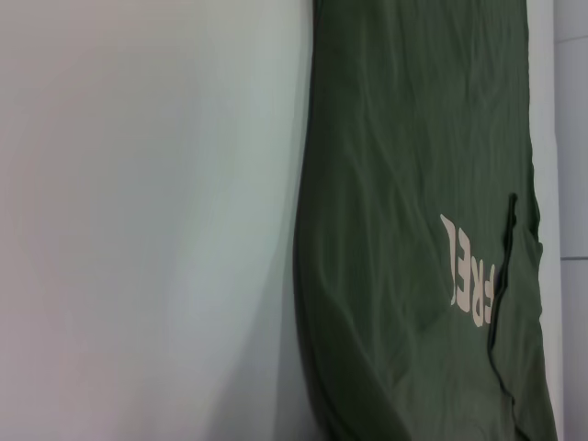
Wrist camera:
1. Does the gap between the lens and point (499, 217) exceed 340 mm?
yes
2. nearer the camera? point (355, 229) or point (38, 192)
point (38, 192)
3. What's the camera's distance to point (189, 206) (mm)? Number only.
144
